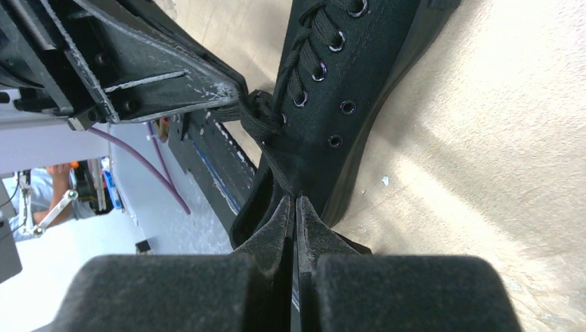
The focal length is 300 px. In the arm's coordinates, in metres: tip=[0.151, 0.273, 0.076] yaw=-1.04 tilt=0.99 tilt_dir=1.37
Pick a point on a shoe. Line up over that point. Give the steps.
Shoe: at (356, 41)
Spot straight below the gripper: (336, 187)
Offset right in the image ≈ 0.017 m
Offset up in the image ≈ 0.075 m
Image right, in the arm's axes = (cos(yaw), sin(yaw)) = (cos(-1.04), sin(-1.04)) = (0.506, -0.862)
Image up, in the arm's axes = (-sin(yaw), cos(yaw)) = (0.862, 0.506)
Move = offset right × image right + offset up × image up = 0.017 × (0.506, -0.862) + 0.075 × (0.862, 0.506) = (0.073, 0.023) m
Goal = tip + move = (0.151, 0.273) + (0.073, 0.023) = (0.224, 0.296) m
Distance to move = √(0.073² + 0.023²) = 0.077 m
Lined up before the move (within 0.02 m)? 0.077 ≥ 0.02, so no
